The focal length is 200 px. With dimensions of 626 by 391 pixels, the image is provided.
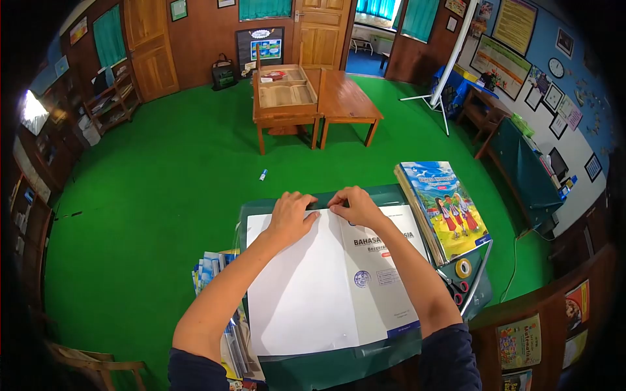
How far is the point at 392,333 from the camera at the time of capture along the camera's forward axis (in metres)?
0.30

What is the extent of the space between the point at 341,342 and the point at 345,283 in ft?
0.39

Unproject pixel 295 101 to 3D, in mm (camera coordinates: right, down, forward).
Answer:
(-152, -712, 1354)

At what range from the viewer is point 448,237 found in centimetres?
39.8

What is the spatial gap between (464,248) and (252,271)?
1.554 ft

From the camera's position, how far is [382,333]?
30.1cm

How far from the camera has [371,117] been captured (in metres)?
1.40

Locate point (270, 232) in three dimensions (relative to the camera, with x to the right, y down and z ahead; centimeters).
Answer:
(-7.9, 5.9, 33.9)

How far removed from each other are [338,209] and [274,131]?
51.55 inches

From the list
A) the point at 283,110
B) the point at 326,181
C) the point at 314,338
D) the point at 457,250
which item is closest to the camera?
the point at 314,338

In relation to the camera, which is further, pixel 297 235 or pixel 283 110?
pixel 283 110

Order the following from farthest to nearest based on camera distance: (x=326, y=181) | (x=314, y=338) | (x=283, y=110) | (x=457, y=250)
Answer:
(x=326, y=181), (x=283, y=110), (x=457, y=250), (x=314, y=338)

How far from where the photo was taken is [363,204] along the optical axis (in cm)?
37.7

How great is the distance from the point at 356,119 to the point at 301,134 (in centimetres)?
52.7

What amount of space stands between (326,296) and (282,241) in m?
0.14

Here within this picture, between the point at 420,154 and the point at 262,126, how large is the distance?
4.669ft

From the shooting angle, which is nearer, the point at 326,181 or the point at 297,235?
the point at 297,235

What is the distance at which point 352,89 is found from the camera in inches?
63.30

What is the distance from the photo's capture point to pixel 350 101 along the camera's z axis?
149.4cm

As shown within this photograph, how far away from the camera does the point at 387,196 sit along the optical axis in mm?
496

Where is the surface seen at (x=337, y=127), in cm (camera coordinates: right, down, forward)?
(20.0, -66.5, 179.1)

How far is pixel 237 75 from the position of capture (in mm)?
2160

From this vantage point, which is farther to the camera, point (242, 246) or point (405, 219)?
point (405, 219)
